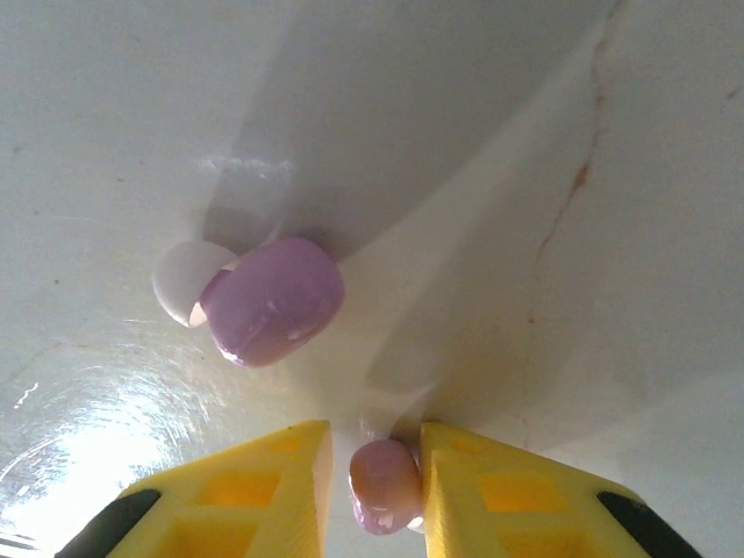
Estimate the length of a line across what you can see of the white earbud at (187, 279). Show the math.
Real size ≈ 1.2 cm
Edges: (169, 313), (208, 242)
Size in pixels = √((208 - 169)² + (313 - 242)²) = 81 px
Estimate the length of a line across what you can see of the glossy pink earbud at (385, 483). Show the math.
Real size ≈ 1.8 cm
Edges: (379, 439), (393, 532)
Size in pixels = √((393 - 379)² + (532 - 439)²) = 94 px
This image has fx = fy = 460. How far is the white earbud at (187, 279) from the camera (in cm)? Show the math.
Distance from the camera = focal length × real size / size in pixels = 460 × 1.2 / 81 = 6.8 cm
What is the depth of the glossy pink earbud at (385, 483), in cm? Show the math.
Distance from the camera = focal length × real size / size in pixels = 460 × 1.8 / 94 = 8.8 cm
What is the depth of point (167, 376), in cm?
9.5
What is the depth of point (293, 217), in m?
0.063
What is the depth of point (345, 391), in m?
0.087
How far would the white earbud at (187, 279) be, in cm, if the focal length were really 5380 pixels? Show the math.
Distance from the camera = focal length × real size / size in pixels = 5380 × 1.2 / 81 = 79.7 cm
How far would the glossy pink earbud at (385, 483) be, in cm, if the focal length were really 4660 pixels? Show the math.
Distance from the camera = focal length × real size / size in pixels = 4660 × 1.8 / 94 = 89.2 cm
